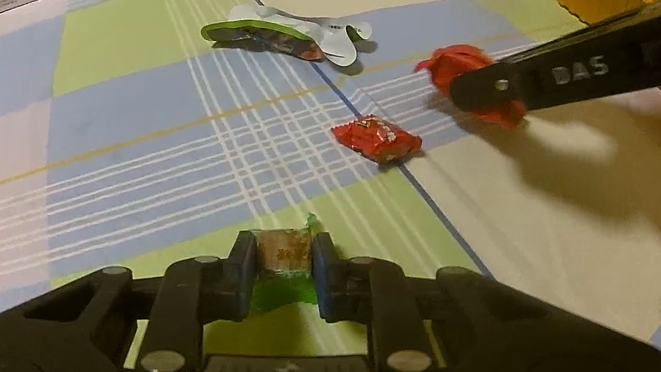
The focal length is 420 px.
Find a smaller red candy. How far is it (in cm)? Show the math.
Location: (377, 141)
Endpoints: (366, 158), (385, 120)
Apparent span = sqrt((385 - 366)**2 + (158 - 120)**2) = 42 px
True span ~ 2.1 cm
Distance = focal length * true span / apparent span = 420 * 2.1 / 42 = 21.0 cm
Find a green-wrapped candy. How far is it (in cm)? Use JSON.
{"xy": [284, 255], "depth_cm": 14.2}
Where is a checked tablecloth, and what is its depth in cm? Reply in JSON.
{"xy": [44, 132], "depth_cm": 23.4}
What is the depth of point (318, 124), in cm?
23.0
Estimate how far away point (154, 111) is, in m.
0.244
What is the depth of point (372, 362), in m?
0.062
